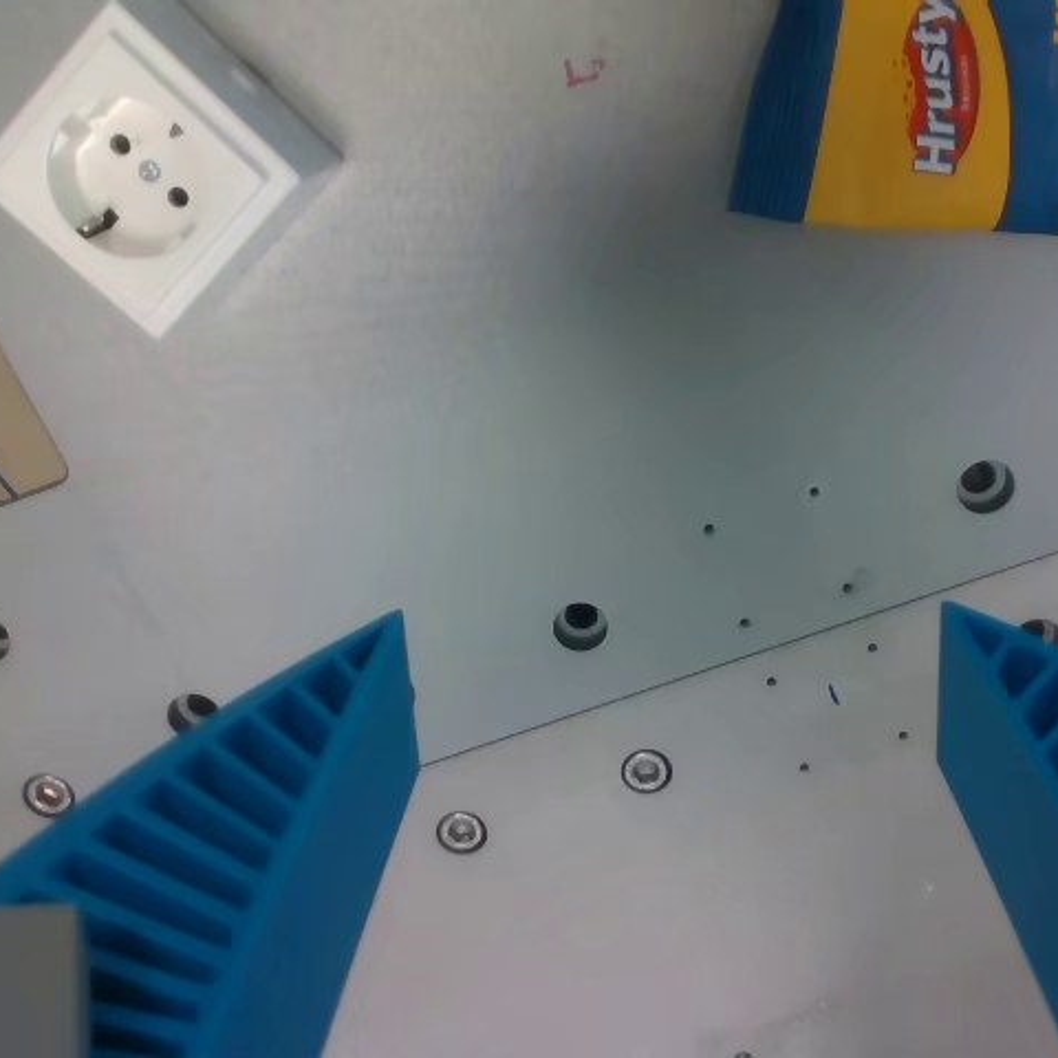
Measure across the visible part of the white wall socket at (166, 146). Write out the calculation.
Actual size ≈ 7.3 cm
Edge pixels: (65, 260), (242, 63)
Apparent size = √((242 − 65)² + (260 − 63)²) = 265 px
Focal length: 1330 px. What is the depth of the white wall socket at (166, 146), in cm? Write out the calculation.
Depth = focal length × actual size / apparent size = 1330 × 7.3 / 265 = 36.6 cm
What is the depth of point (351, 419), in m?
0.43
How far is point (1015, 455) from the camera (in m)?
0.44
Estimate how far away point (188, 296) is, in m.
0.36
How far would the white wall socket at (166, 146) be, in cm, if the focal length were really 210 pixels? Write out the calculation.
Depth = focal length × actual size / apparent size = 210 × 7.3 / 265 = 5.8 cm
